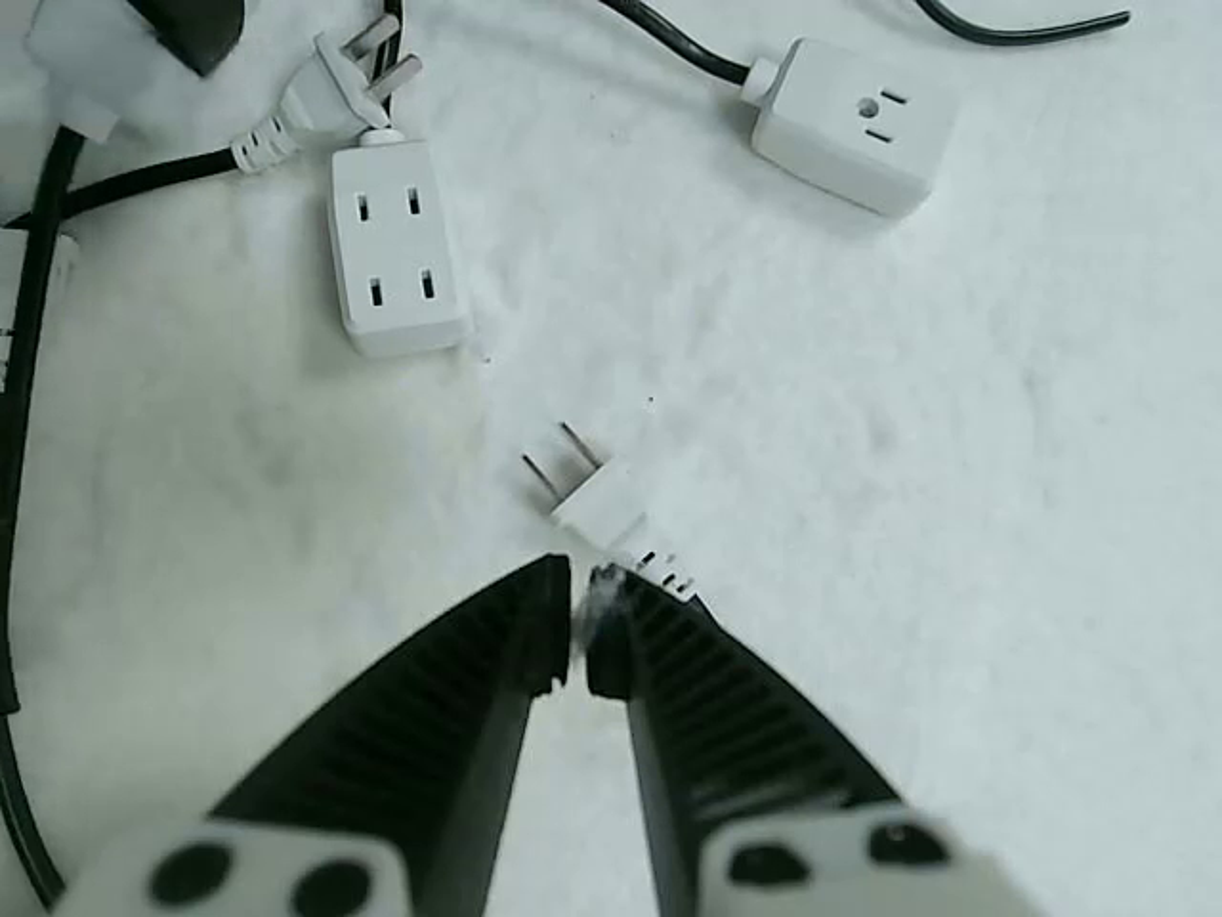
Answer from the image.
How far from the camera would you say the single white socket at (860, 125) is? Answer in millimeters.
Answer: Around 221 mm.
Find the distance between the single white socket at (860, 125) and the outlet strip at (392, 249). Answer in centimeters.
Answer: Somewhere around 12.1 cm.
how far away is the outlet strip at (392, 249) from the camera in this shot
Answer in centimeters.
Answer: Around 20.5 cm.
